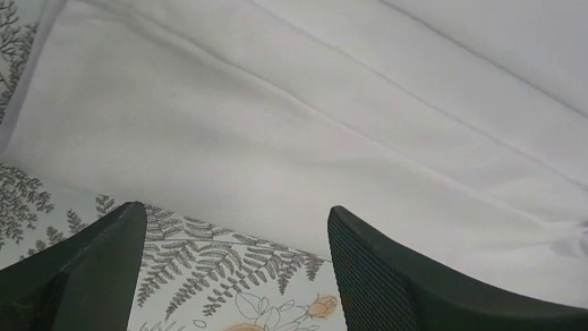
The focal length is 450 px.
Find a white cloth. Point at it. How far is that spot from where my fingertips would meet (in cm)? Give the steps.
Where the fingertips would meet: at (232, 214), depth ≈ 14.9 cm
White cloth: at (221, 85), depth ≈ 19.3 cm
Ahead = object depth - fingertip depth = 19.3 - 14.9 = 4.4 cm
Right of the fingertips ≈ -0.5 cm
Down from the fingertips ≈ -5.0 cm
Total distance = √(ahead² + right² + down²) = √(4.4² + (-0.5)² + (-5.0)²) = 6.7 cm
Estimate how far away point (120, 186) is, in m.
0.199
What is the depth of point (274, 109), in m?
0.205
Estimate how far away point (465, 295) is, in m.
0.074
